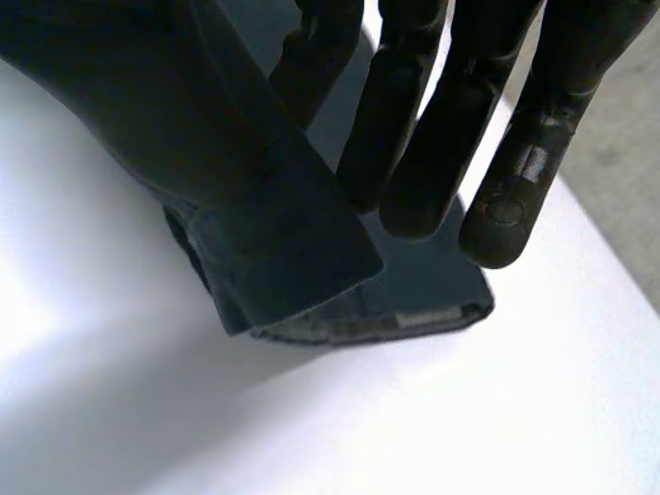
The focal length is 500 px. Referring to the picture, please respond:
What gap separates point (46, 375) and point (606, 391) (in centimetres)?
54.7

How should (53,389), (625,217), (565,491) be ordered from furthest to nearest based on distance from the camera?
(625,217) > (565,491) > (53,389)

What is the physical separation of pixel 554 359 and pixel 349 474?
0.296 m

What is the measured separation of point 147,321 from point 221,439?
8.1 cm

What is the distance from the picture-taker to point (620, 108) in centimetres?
69.9

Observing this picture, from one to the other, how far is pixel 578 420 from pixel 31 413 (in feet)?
1.550

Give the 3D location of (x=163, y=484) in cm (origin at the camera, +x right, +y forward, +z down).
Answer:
(-8.8, 26.4, 12.6)

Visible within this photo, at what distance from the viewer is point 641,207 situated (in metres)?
0.711

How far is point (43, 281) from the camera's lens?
277 mm

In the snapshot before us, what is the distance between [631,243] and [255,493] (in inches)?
26.76

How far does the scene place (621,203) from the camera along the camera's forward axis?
28.67 inches

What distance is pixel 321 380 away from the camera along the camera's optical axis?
1.116 feet

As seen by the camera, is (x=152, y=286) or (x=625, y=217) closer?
(x=152, y=286)

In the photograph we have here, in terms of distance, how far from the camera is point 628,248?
73.6 cm

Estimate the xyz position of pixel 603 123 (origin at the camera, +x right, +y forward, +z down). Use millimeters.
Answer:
(398, 718, -180)

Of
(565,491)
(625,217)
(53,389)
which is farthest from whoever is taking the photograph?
(625,217)

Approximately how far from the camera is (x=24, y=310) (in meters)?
0.266

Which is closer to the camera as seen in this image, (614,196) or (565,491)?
(565,491)

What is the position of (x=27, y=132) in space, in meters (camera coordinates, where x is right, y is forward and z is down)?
(-0.183, 0.304, -0.069)

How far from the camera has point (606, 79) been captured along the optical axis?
70.3 centimetres

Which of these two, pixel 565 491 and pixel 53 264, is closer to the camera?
pixel 53 264

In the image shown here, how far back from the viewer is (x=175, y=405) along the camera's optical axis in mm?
284

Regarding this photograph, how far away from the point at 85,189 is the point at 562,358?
481 mm
